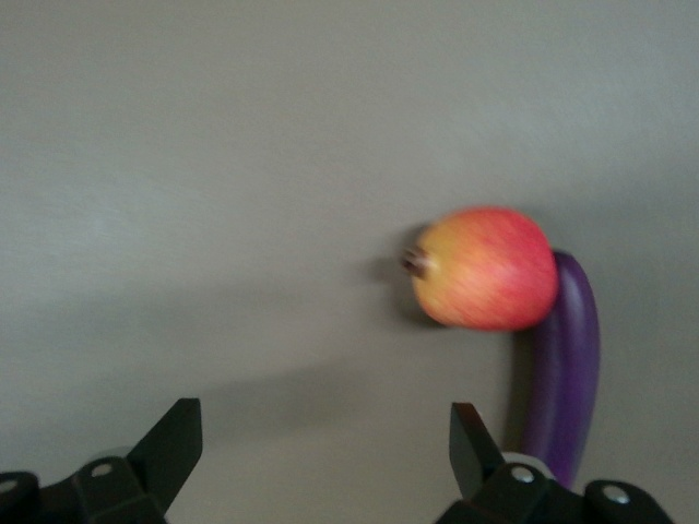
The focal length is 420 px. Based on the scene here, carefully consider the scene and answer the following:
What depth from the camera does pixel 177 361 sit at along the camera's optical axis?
287 mm

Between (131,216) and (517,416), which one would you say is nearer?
(131,216)

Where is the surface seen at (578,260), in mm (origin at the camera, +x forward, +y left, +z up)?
(284, -152, 4)

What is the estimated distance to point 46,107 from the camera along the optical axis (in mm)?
267

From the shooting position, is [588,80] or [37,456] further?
[37,456]

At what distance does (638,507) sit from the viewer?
0.301 feet

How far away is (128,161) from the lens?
27.2 centimetres

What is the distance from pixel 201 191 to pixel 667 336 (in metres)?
0.33

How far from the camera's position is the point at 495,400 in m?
0.29

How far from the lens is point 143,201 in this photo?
0.28 meters

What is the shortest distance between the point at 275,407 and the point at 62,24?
281 mm

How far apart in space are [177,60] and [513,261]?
0.24m

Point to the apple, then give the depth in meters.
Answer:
(486, 271), 0.214 meters

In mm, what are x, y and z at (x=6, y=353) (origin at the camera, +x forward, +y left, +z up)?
(284, 235, -59)

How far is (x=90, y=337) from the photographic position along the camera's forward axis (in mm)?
284

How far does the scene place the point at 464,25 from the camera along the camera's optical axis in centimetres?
26.6

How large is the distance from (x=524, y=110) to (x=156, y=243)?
255mm

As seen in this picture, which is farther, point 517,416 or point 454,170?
point 517,416
